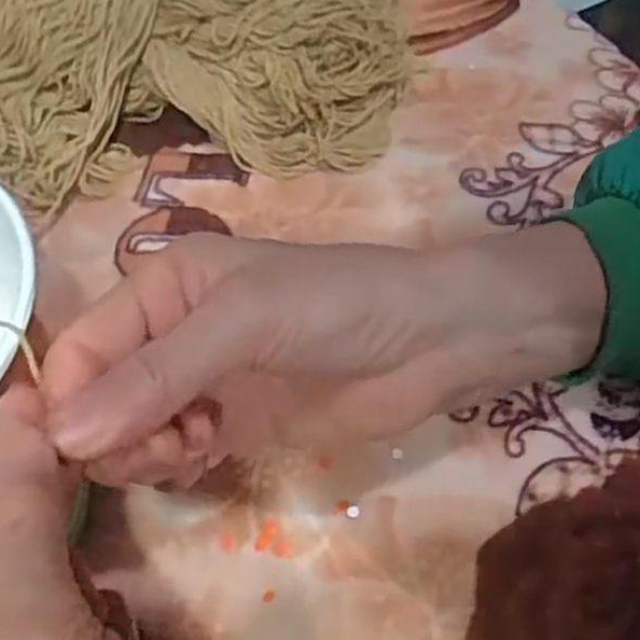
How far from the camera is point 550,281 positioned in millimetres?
286

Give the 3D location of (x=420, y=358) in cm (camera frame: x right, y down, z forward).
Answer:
(3.2, 1.2, 26.7)

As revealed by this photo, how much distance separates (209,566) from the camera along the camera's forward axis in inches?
13.91

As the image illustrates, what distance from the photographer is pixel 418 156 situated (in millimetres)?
487

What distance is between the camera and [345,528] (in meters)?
0.35

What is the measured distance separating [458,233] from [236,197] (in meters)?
0.13

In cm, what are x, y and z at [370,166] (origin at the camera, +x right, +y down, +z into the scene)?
(3.0, -8.8, 48.0)

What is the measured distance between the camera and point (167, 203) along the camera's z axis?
482 mm

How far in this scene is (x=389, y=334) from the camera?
25.5cm

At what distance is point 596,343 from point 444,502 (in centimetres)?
9.8

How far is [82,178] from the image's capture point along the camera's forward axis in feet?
1.58

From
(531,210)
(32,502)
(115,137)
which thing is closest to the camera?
(32,502)

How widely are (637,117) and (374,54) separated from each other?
0.17m

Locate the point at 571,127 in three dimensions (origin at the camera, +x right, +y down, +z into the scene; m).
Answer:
(0.151, -0.115, 0.490)

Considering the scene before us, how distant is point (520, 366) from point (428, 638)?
0.11 m

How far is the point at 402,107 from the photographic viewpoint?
0.52 meters

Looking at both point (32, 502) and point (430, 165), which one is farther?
point (430, 165)

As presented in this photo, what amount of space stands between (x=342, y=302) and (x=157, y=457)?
6.7 centimetres

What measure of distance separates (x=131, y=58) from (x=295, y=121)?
0.316 feet

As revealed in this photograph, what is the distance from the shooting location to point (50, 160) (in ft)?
1.56

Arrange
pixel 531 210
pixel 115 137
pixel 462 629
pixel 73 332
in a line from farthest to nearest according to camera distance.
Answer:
pixel 115 137 > pixel 531 210 > pixel 462 629 > pixel 73 332
